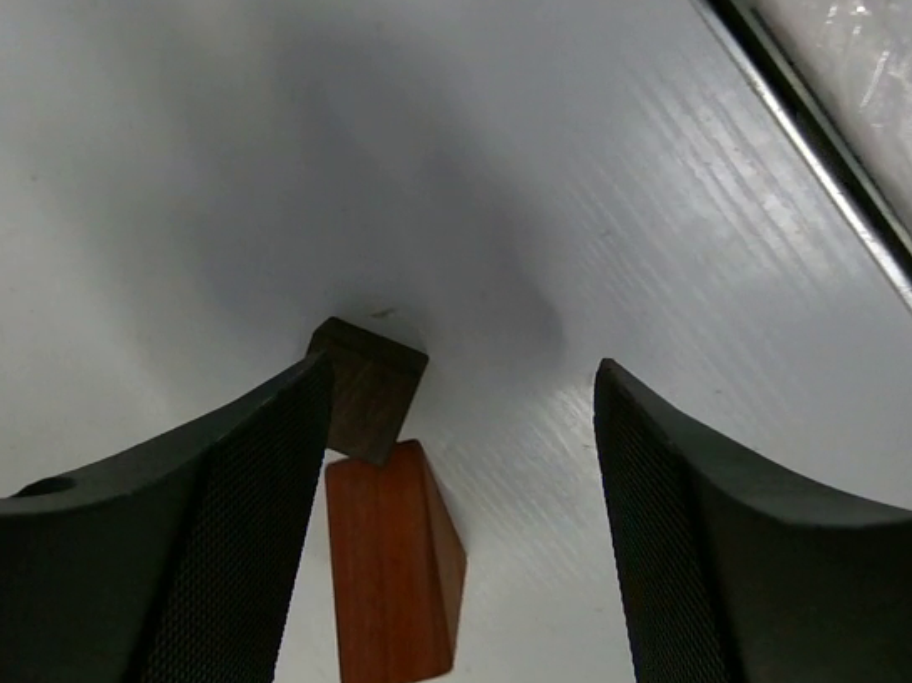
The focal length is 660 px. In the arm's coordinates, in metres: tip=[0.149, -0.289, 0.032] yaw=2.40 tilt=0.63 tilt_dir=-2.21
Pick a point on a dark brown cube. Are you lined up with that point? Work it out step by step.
Dark brown cube: pixel (367, 387)
Going straight down, the gripper lands at: (473, 332)
Offset right in the picture ≈ -0.025 m
Offset up in the picture ≈ -0.011 m
Picture right, in the arm's axes = (cos(yaw), sin(yaw)) = (cos(2.40), sin(2.40)) = (-0.737, 0.675)
Picture up, in the arm's axes = (-sin(yaw), cos(yaw)) = (-0.675, -0.737)
Move = offset right * picture right + offset up * picture up = -0.025 * (-0.737, 0.675) + (-0.011) * (-0.675, -0.737) = (0.026, -0.009) m
Target = tip + move = (0.149, -0.289) + (0.026, -0.009) = (0.175, -0.298) m
Length of the move = sqrt(0.026^2 + (-0.009)^2) = 0.028 m
Lined up (within 0.02 m)? 0.028 >= 0.02, so no
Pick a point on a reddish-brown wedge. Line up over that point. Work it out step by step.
Reddish-brown wedge: pixel (392, 566)
Going straight down, the gripper lands at: (473, 332)
Offset right in the picture ≈ -0.019 m
Offset up in the picture ≈ -0.058 m
Picture right, in the arm's axes = (cos(yaw), sin(yaw)) = (cos(2.40), sin(2.40)) = (-0.737, 0.675)
Picture up, in the arm's axes = (-sin(yaw), cos(yaw)) = (-0.675, -0.737)
Move = offset right * picture right + offset up * picture up = -0.019 * (-0.737, 0.675) + (-0.058) * (-0.675, -0.737) = (0.053, 0.030) m
Target = tip + move = (0.149, -0.289) + (0.053, 0.030) = (0.202, -0.259) m
Length of the move = sqrt(0.053^2 + 0.030^2) = 0.061 m
Lined up already (within 0.02 m)? 0.061 >= 0.02, so no
